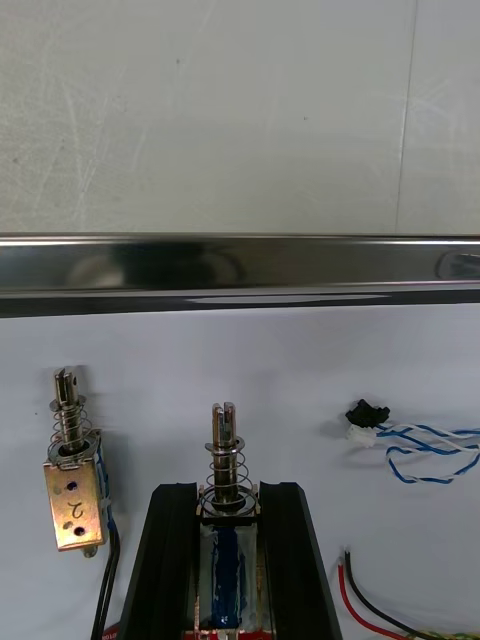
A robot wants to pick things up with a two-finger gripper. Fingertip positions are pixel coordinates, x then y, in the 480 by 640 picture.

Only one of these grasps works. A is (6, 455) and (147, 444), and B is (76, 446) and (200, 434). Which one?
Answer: A

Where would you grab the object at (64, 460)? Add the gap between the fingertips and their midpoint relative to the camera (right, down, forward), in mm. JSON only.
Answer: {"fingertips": [[11, 455], [141, 439]], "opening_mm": 37, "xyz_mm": [-45, 41, 116]}

